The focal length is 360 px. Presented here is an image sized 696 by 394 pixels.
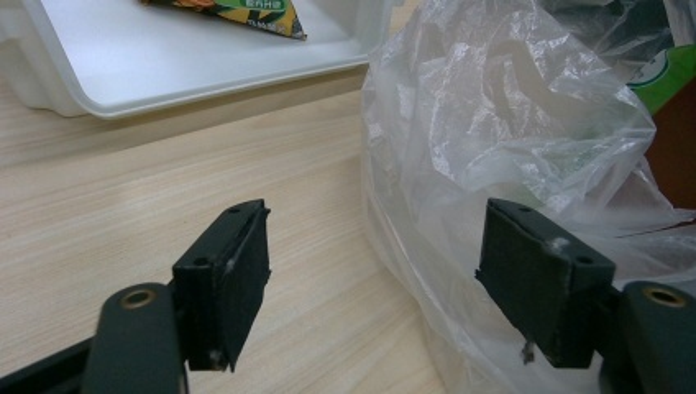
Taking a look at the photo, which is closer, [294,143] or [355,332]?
[355,332]

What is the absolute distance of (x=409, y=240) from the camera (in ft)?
0.53

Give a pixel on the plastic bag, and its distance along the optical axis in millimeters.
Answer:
(509, 123), 146 millimeters

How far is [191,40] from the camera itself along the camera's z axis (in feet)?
0.99

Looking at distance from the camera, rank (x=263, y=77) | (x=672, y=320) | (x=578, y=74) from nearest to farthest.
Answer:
(x=672, y=320) → (x=578, y=74) → (x=263, y=77)

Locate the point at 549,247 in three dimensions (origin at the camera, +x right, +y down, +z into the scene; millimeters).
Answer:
(42, 10, 73)

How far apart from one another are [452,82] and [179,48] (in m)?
0.24

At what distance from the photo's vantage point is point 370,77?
19.0cm

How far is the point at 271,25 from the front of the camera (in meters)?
0.33

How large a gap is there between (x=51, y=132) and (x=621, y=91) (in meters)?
0.29

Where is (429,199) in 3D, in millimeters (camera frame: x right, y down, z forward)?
(34, 1, 150)

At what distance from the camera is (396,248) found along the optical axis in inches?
6.60

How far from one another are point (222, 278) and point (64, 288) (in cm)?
13.7

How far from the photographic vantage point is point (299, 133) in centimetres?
25.8

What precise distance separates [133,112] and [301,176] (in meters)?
0.10

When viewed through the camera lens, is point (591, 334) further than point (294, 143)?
No

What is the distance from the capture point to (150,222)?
0.19 m

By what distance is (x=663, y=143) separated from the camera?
149mm
